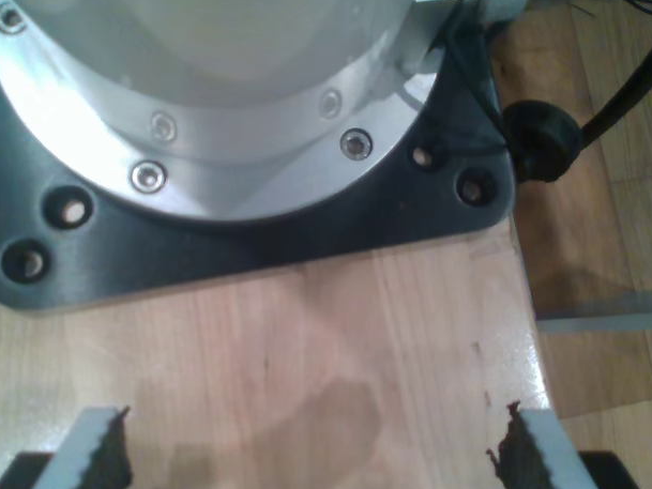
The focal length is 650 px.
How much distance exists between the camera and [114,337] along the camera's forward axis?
0.175m

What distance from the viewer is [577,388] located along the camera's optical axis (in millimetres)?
943

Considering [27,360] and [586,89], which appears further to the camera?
[586,89]

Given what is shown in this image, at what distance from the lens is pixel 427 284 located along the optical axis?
186 millimetres

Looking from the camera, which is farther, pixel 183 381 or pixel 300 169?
pixel 183 381

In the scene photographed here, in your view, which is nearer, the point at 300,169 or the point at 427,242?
the point at 300,169

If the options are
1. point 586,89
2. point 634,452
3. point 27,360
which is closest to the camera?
point 27,360

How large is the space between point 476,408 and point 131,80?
0.437ft

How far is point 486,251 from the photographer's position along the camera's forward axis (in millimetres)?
188

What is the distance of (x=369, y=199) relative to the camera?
16.9 centimetres

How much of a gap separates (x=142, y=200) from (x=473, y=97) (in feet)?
0.322

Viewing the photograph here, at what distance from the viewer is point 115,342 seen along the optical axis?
0.175m

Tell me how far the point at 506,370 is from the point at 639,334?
88.6 centimetres

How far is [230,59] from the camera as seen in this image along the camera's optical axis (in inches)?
3.35

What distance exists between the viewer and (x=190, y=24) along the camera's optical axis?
2.97 inches

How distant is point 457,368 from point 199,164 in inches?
3.75

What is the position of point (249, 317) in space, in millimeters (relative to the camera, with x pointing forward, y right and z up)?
(180, -21, -20)

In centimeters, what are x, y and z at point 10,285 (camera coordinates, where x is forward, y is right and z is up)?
(16.9, -8.1, -1.0)

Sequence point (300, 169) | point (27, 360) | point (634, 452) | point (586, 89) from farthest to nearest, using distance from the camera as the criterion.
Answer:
point (586, 89)
point (634, 452)
point (27, 360)
point (300, 169)

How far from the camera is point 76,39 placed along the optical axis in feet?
0.272

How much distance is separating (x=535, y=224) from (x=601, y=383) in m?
0.249

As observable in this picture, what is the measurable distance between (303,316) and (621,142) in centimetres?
98.0

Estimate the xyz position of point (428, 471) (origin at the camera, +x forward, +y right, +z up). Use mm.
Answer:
(180, 28, -62)
